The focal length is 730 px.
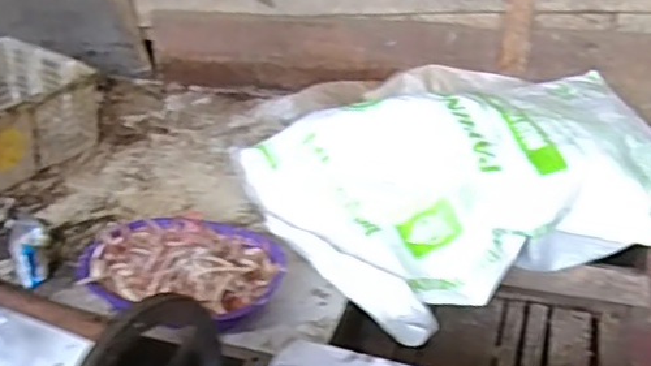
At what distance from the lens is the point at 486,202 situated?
1.061 metres

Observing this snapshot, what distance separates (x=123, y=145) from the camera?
1513 millimetres

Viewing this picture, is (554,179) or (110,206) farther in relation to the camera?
(110,206)

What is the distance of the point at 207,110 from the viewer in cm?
161.6

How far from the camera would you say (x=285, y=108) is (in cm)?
150.4

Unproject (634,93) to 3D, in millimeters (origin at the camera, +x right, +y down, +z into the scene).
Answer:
(633, -185, 1544)

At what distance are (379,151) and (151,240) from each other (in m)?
0.382

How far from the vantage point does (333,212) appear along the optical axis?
3.693 ft

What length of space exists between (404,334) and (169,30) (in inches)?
41.16

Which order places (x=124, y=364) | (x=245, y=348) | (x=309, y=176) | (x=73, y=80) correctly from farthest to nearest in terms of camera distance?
(x=73, y=80), (x=309, y=176), (x=245, y=348), (x=124, y=364)

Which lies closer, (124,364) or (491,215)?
(124,364)

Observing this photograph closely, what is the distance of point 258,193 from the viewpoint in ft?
3.829

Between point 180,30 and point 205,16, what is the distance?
0.081 metres

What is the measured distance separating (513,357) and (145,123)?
894 mm

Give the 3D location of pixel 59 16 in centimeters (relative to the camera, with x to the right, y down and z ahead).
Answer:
(-67.4, -42.2, 182.2)

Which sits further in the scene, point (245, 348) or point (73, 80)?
point (73, 80)

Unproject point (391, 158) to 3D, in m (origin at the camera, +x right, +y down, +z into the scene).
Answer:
(0.103, -0.039, 1.170)

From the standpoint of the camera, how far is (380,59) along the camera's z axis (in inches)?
64.62

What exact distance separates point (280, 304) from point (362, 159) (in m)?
0.268

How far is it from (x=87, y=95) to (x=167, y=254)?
54.0 cm

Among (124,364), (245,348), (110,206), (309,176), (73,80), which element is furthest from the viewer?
(73,80)

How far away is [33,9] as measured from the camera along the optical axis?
181.6 centimetres

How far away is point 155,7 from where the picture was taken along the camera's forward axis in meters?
1.688
